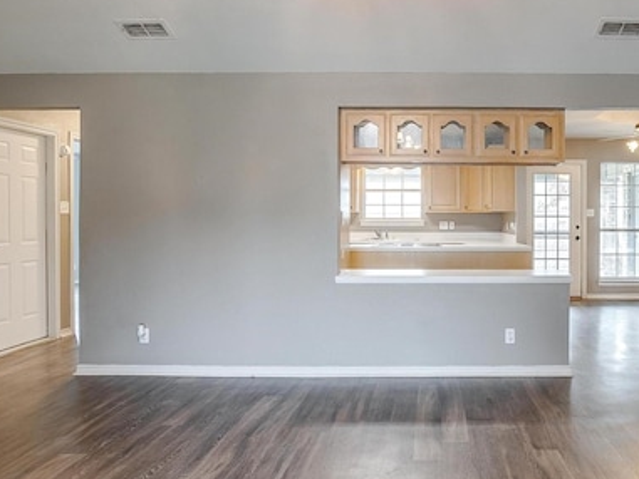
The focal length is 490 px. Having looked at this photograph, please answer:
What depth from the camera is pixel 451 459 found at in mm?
2569

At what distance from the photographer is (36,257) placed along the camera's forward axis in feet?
18.1

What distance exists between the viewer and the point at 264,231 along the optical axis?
4116mm

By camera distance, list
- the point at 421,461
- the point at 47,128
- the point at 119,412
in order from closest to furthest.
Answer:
the point at 421,461 < the point at 119,412 < the point at 47,128

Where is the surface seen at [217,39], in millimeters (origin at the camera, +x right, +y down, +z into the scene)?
(-737, -1514, 3848)

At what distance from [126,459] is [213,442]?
44 centimetres

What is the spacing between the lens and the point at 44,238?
221 inches

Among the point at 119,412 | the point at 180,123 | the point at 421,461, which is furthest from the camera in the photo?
the point at 180,123

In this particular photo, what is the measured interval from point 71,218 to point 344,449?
4419 mm

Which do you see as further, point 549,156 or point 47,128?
point 47,128

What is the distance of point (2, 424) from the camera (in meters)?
3.50

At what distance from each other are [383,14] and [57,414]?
11.5ft

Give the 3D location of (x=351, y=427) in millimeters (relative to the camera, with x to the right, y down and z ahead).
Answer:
(216, 1158, 3060)

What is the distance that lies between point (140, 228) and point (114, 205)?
283 millimetres

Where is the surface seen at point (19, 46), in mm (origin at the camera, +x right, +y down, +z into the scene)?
(-2236, -1488, 4177)

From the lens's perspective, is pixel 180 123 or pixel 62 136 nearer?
pixel 180 123

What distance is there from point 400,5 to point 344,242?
6.92 ft

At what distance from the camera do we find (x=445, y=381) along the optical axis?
3798 millimetres

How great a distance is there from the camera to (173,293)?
427cm

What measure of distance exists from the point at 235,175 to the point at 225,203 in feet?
0.81

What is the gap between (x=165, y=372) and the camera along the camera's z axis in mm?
4294

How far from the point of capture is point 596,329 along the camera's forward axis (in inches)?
204

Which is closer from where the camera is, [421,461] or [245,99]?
[421,461]
